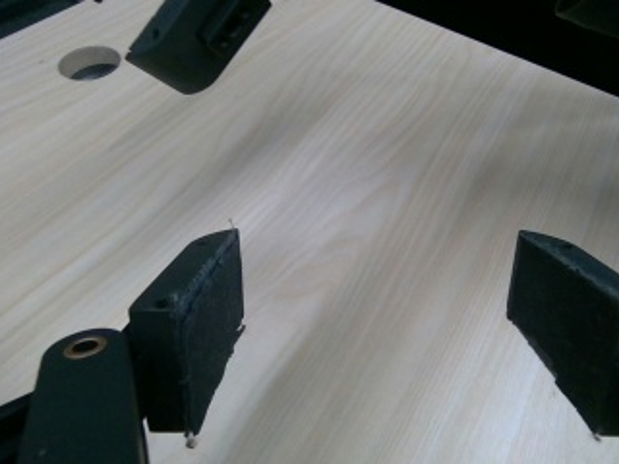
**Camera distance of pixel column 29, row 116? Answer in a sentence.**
The distance from the camera to pixel column 29, row 116 is 33.2 centimetres.

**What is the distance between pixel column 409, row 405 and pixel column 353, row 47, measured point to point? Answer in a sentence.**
Going straight from pixel column 409, row 405 to pixel column 353, row 47 covers 32.2 centimetres.

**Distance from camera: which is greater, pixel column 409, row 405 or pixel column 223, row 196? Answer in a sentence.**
Out of pixel column 409, row 405 and pixel column 223, row 196, the one further from the camera is pixel column 223, row 196.

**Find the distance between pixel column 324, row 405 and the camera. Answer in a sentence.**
The distance from the camera to pixel column 324, row 405 is 21.7 centimetres.

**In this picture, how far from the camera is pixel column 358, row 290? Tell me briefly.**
Pixel column 358, row 290 sits 25.3 centimetres from the camera.

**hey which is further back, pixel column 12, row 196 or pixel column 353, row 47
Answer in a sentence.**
Comparing pixel column 12, row 196 with pixel column 353, row 47, the object at greater depth is pixel column 353, row 47.

